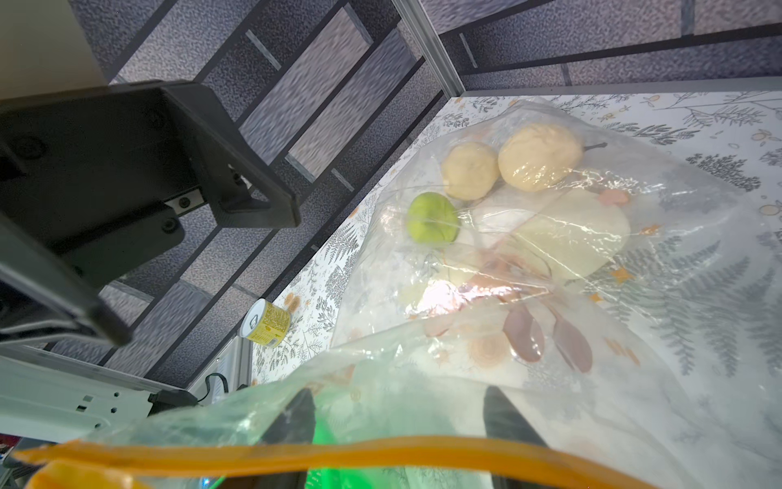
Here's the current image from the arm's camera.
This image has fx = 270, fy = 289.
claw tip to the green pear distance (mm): 272
